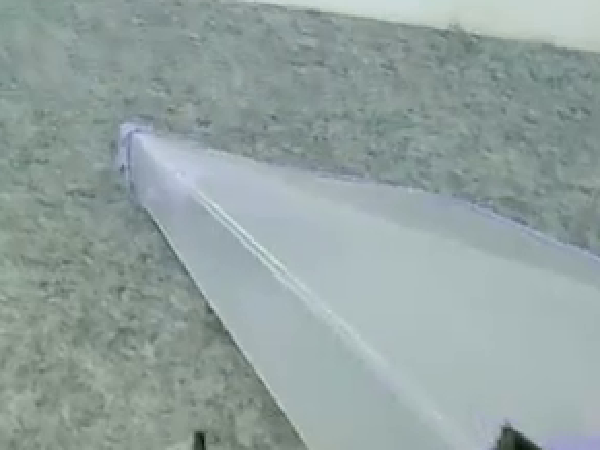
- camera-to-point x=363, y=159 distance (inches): 15.1
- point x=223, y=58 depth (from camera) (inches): 16.5
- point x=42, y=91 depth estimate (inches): 14.6
